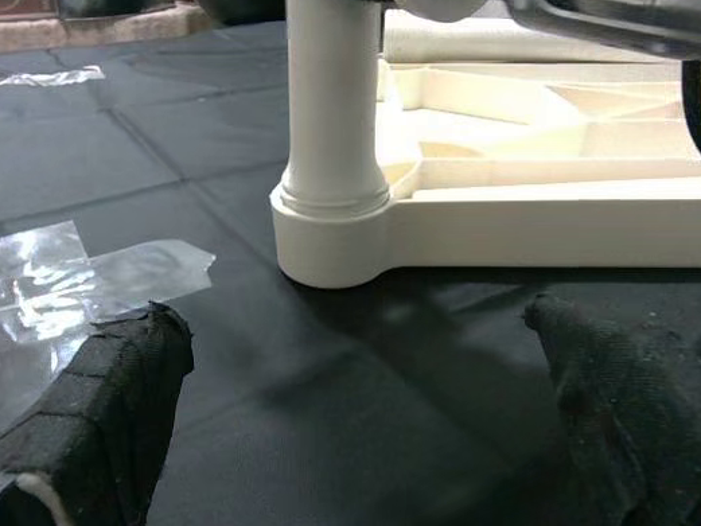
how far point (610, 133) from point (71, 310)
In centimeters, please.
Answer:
About 29.1 centimeters.
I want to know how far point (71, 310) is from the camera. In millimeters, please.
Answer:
About 215 millimeters.
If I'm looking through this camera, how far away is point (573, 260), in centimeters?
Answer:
About 24.1 centimeters.
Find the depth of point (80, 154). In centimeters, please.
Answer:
About 37.5 centimeters.
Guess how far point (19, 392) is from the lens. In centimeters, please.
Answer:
About 17.7 centimeters.
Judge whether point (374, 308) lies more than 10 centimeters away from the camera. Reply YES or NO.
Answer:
YES.
